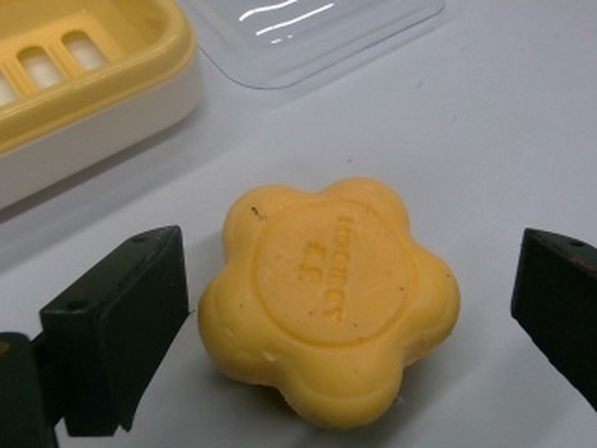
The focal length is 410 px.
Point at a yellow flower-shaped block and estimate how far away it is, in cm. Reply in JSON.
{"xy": [331, 301], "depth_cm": 9.1}
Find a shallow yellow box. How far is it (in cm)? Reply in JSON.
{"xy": [71, 60], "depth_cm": 15.7}
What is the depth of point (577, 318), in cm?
7.5
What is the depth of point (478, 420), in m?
0.11
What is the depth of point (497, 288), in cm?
13.3
